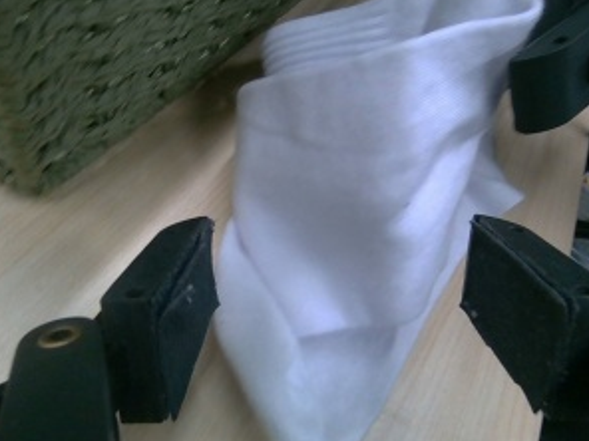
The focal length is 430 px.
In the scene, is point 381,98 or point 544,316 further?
point 381,98

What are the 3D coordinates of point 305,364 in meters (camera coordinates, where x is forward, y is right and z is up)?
(0.117, 0.003, -0.039)

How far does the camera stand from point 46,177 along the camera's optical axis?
0.410 feet

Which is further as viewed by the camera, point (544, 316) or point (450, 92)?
point (450, 92)

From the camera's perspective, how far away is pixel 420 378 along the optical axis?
0.161 m

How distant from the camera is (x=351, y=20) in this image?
12.8 centimetres

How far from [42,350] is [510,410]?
174 mm

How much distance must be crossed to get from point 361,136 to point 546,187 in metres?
0.184

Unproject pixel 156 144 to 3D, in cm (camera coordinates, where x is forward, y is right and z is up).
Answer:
(15.6, -5.0, 2.8)

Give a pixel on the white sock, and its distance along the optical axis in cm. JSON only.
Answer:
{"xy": [355, 227], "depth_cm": 12.3}

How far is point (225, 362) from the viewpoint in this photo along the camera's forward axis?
12.6 cm

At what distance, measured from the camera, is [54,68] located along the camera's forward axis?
0.098 meters

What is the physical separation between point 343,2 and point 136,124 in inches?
5.96

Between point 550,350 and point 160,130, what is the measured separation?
14.0cm

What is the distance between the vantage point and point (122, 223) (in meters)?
0.140

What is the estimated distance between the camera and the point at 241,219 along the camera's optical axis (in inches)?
5.39

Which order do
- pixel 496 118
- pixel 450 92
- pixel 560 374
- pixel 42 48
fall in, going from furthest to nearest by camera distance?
pixel 496 118 > pixel 450 92 > pixel 42 48 > pixel 560 374

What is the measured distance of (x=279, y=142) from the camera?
4.58 inches
